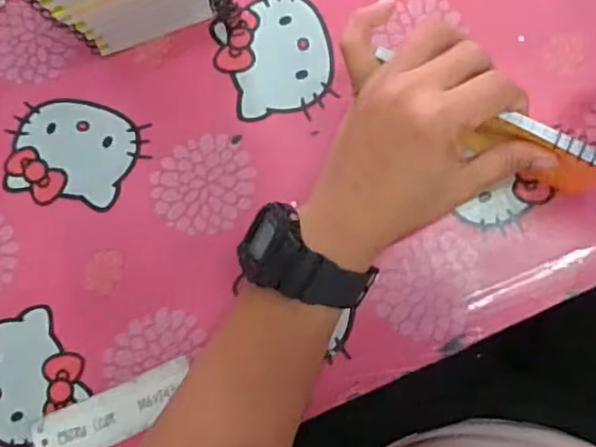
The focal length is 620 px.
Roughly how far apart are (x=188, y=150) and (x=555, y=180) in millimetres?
230

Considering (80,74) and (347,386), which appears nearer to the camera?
(347,386)

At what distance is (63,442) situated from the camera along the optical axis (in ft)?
1.315

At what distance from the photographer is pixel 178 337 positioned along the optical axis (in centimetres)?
39.8

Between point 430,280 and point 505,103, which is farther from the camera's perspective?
point 430,280

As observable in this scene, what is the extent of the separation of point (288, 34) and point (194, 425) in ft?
0.797

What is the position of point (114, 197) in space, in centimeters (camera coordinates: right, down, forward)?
(-11.7, -1.7, 41.2)

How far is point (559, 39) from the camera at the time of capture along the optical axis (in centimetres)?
37.5

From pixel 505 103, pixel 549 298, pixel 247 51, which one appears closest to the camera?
pixel 505 103

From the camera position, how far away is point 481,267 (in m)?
0.373

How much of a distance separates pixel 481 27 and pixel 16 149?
0.312 m

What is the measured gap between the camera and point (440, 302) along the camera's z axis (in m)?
0.374

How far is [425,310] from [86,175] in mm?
233

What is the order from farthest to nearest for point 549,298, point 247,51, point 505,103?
point 247,51, point 549,298, point 505,103

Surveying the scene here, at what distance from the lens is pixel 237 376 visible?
0.320m

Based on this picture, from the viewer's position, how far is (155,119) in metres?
0.412

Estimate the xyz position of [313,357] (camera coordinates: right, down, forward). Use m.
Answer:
(0.009, 0.069, 0.329)

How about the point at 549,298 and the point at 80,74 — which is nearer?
the point at 549,298

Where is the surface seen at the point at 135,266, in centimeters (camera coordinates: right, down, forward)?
(-10.2, 2.7, 40.8)

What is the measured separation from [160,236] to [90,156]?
7.1 centimetres

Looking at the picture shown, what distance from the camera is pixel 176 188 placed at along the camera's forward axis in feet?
1.329

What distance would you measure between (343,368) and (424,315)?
0.059 meters

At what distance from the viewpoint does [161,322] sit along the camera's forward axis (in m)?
0.401
